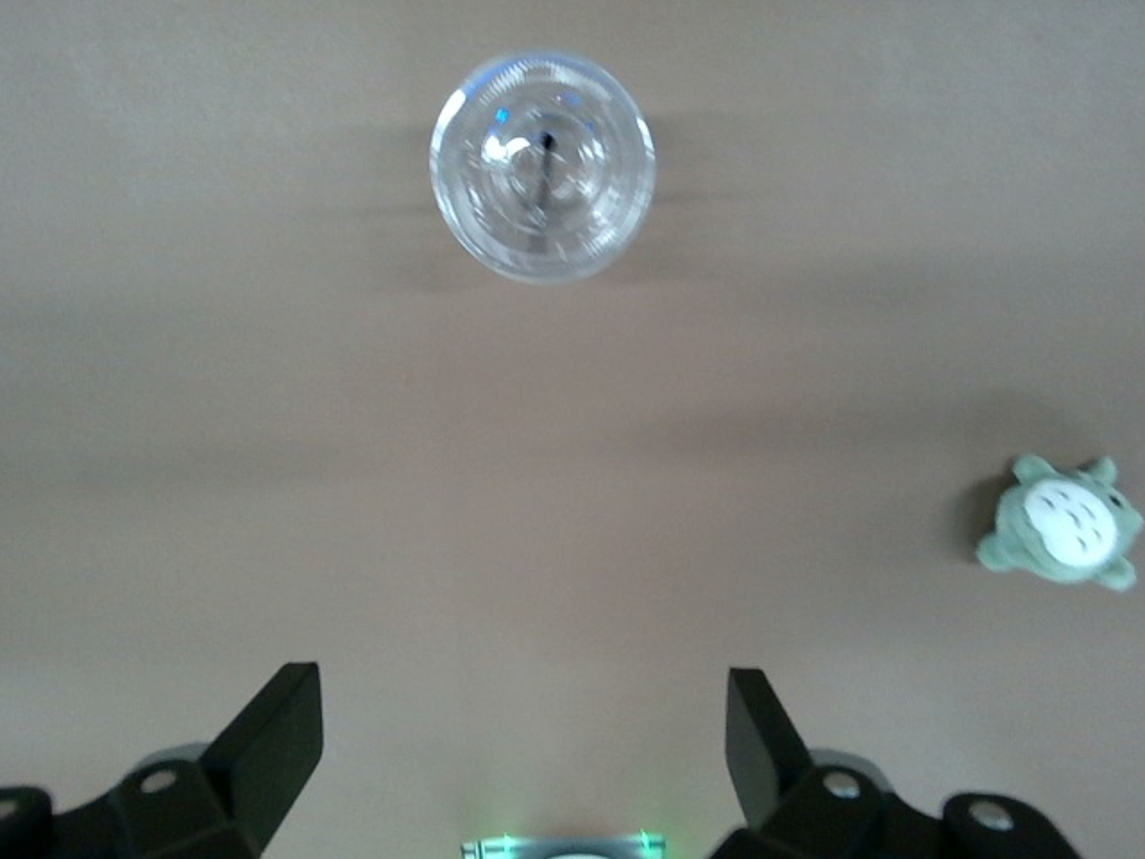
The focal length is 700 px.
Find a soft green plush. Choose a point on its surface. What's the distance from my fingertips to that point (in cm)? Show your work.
Where the fingertips would meet: pixel (531, 684), depth ≈ 16.4 cm
Soft green plush: pixel (1067, 528), depth ≈ 47.4 cm
Ahead = object depth - fingertip depth = 47.4 - 16.4 = 31.0 cm
Right of the fingertips ≈ 34.9 cm
Down from the fingertips ≈ 0.7 cm
Total distance = √(ahead² + right² + down²) = √(31.0² + 34.9² + 0.7²) = 46.7 cm
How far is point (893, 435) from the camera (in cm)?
51.3
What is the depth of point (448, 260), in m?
0.46
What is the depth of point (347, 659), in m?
0.57
